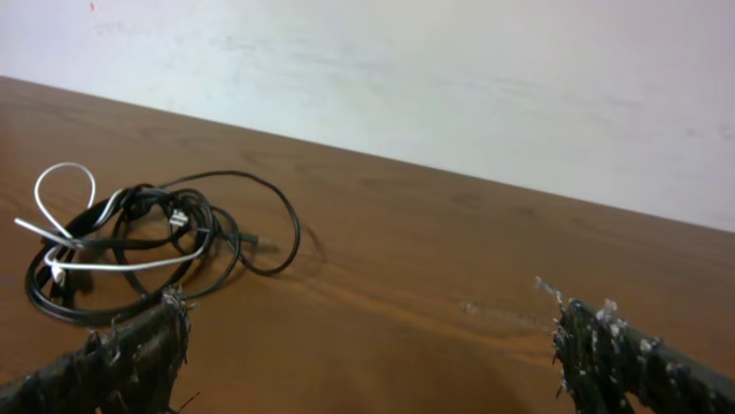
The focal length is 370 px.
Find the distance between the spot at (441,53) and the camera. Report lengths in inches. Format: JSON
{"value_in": 21.0}
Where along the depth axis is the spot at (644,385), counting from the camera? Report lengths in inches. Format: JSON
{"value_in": 2.6}
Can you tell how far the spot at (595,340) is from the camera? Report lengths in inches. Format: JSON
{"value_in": 3.1}
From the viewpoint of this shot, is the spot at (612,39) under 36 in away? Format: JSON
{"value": true}
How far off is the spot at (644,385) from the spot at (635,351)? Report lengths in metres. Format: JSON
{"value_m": 0.006}
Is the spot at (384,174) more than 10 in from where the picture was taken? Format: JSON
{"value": true}
